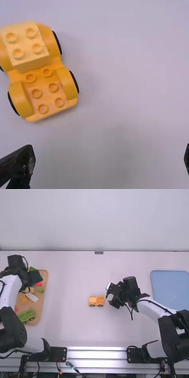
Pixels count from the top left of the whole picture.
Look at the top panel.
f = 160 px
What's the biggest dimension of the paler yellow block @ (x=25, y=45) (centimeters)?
about 8.9 centimeters
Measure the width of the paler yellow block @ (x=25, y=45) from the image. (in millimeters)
about 53 millimeters
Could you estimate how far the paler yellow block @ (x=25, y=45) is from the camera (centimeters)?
about 13.5 centimeters
